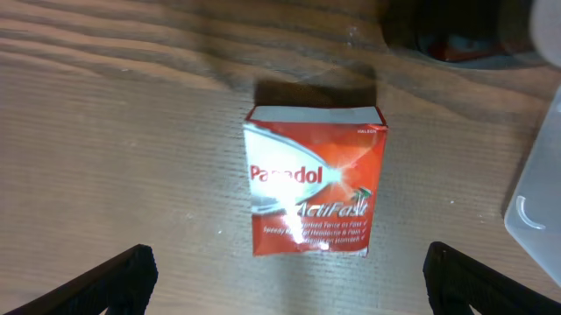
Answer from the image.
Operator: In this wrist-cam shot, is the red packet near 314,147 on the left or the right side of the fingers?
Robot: right
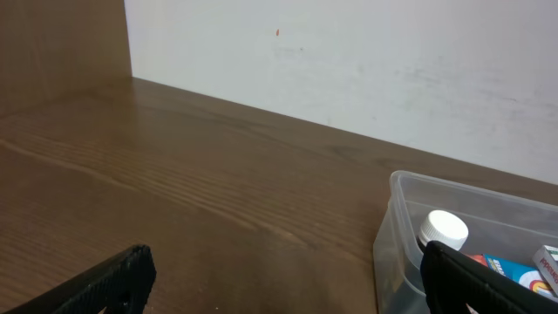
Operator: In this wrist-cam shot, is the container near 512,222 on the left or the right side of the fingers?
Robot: right
